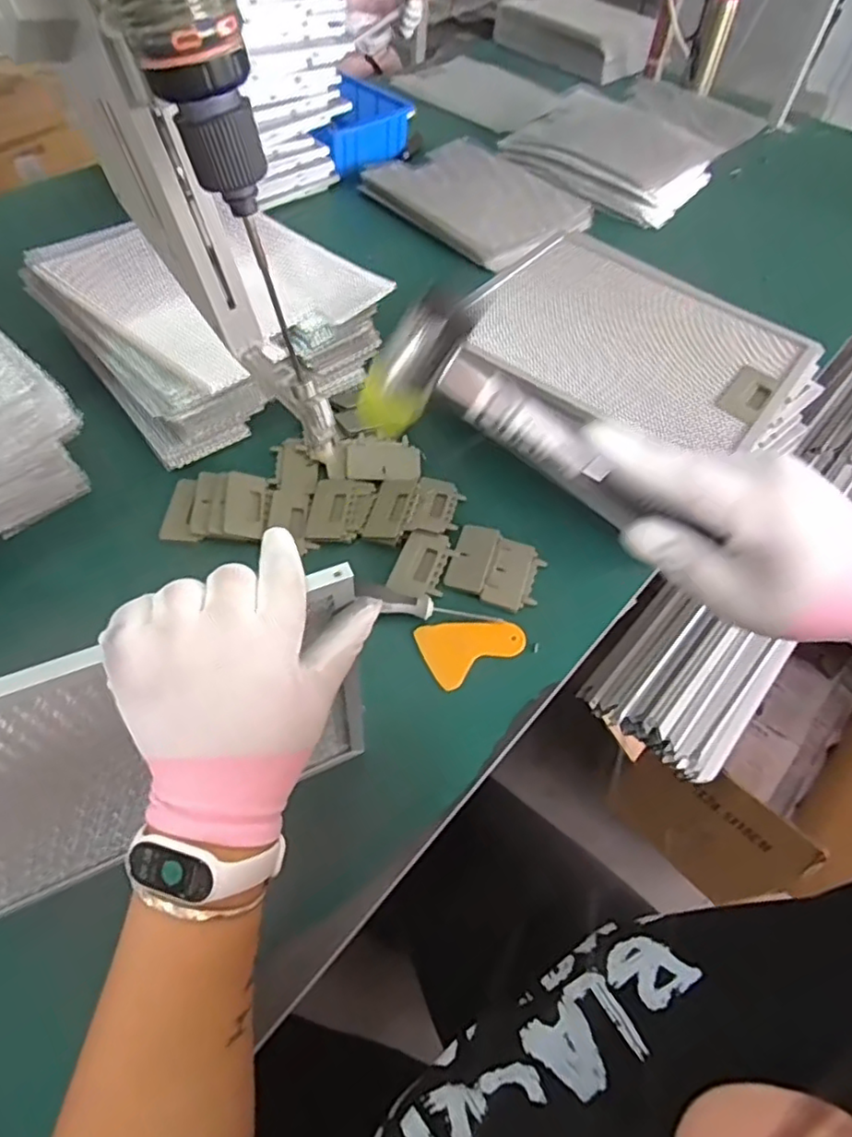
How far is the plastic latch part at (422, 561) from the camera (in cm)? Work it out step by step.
Opposite edges: (430, 534), (409, 597)
True span: about 7.1 cm
Apparent span = sqrt((430 - 409)^2 + (597 - 534)^2) = 66 px
Focal length: about 630 px
Depth = focal length * true span / apparent span = 630 * 7.1 / 66 = 67.8 cm
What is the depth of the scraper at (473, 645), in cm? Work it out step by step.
Opposite edges: (413, 638), (526, 638)
True span: about 11.2 cm
Apparent span = 526 - 413 = 113 px
Depth = focal length * true span / apparent span = 630 * 11.2 / 113 = 62.4 cm
